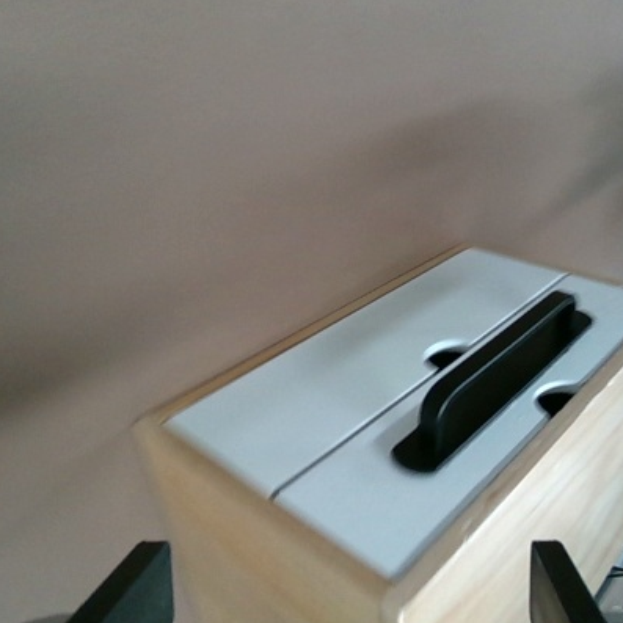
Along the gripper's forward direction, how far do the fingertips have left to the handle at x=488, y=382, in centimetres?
About 19.0 centimetres, forward only.

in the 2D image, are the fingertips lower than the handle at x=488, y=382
Yes.

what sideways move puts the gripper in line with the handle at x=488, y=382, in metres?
It comes to 0.067 metres to the right.

